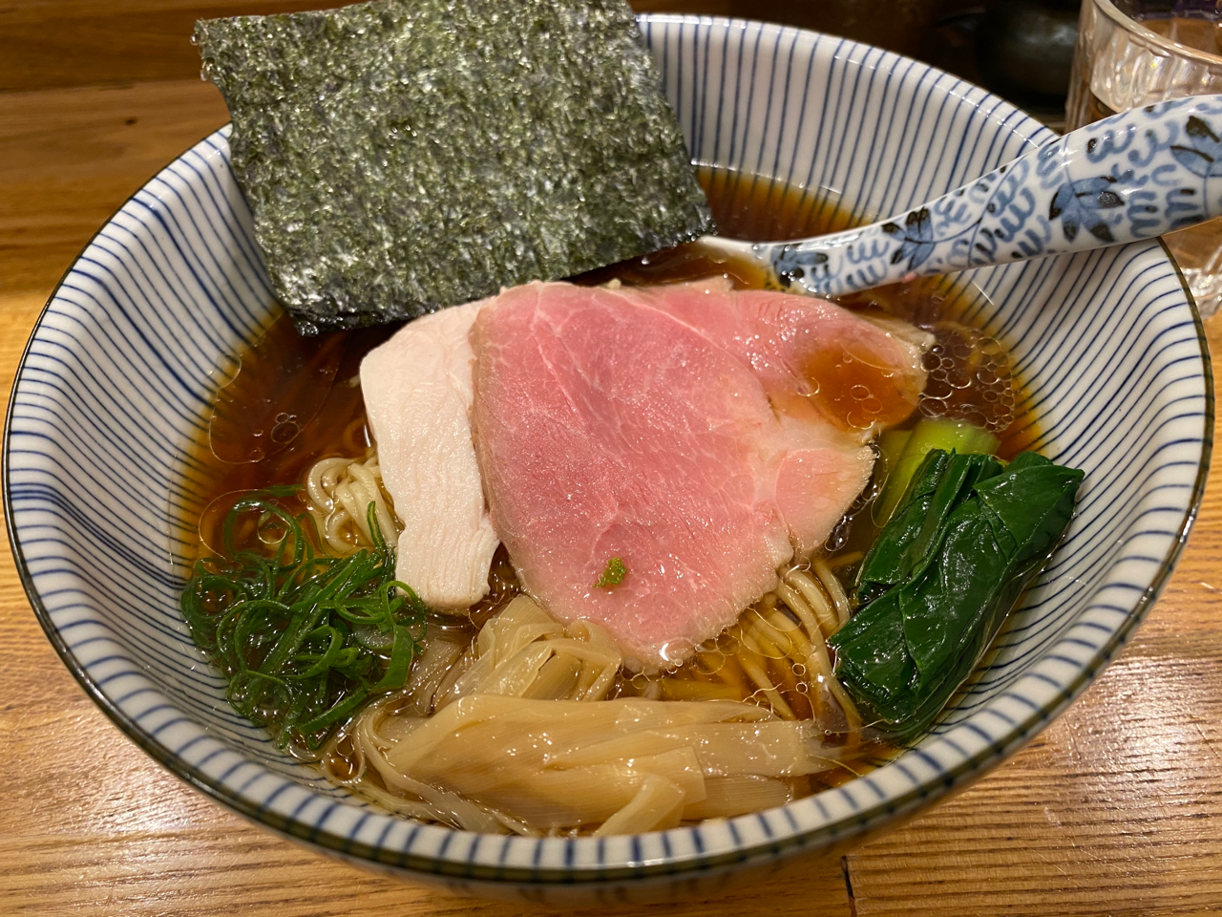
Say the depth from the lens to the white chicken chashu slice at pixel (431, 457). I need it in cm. Approximately 22.2 cm.
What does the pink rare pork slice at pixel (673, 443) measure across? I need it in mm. Approximately 67 mm.
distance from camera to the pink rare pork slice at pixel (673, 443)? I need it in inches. Approximately 8.7 in.
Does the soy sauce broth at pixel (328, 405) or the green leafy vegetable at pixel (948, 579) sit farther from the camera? The soy sauce broth.
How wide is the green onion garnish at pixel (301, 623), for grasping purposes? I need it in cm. Approximately 3.8 cm.
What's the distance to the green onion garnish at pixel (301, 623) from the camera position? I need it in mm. Approximately 195 mm.
